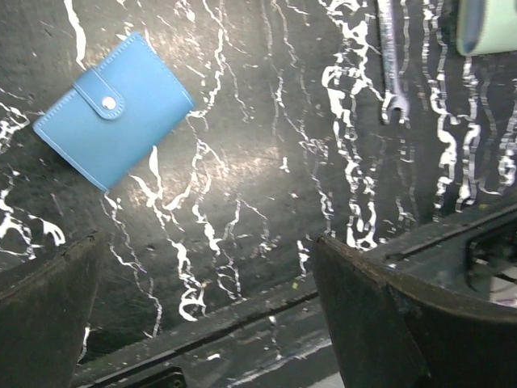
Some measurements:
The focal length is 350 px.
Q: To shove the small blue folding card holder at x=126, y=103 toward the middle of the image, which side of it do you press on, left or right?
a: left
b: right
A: a: left
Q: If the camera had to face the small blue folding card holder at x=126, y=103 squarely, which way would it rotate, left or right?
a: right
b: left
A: b: left
